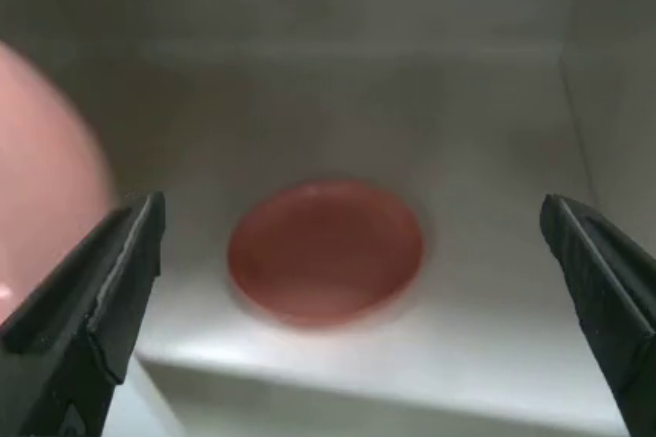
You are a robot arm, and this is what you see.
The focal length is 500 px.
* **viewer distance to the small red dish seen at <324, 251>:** 0.446 metres
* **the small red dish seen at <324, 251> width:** 0.170 metres
